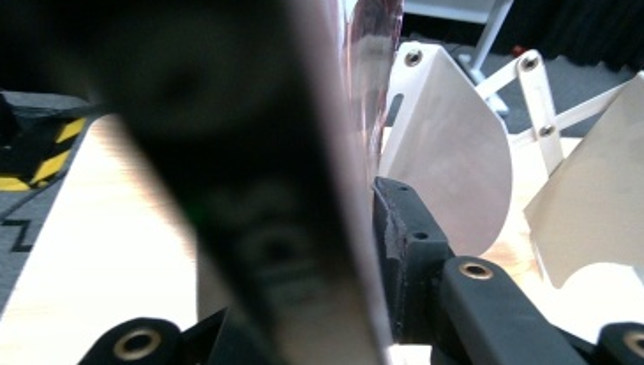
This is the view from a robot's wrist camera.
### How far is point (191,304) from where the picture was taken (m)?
0.245m

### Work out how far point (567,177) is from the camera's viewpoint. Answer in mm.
280mm

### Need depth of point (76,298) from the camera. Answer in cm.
23.5cm

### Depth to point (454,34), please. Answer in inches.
83.2in

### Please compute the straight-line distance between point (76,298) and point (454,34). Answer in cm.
225.3cm

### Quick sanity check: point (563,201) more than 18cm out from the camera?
Yes

